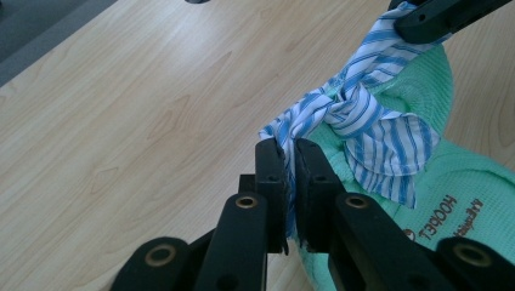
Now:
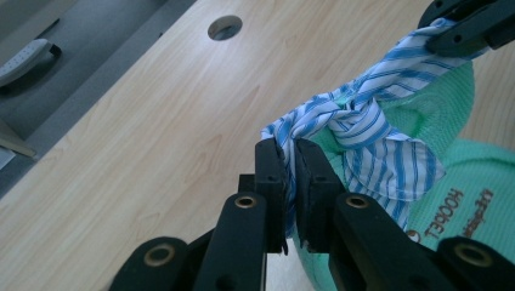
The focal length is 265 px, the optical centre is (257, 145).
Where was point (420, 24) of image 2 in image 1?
moved
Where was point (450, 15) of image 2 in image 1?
moved
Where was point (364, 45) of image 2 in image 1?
[335, 25]
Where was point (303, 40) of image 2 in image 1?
[277, 13]
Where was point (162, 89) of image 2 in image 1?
[128, 44]
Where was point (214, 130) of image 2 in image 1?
[182, 90]
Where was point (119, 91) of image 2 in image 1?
[79, 42]
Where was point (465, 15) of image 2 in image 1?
moved
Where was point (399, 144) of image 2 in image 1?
moved
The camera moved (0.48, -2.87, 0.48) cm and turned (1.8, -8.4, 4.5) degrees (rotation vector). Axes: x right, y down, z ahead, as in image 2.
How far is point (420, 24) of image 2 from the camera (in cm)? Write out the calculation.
Same point in image 1: it moved, so can't triangulate
Estimated depth ≈ 12.6 cm
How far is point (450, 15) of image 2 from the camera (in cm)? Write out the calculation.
Same point in image 1: it moved, so can't triangulate
Estimated depth ≈ 11.7 cm
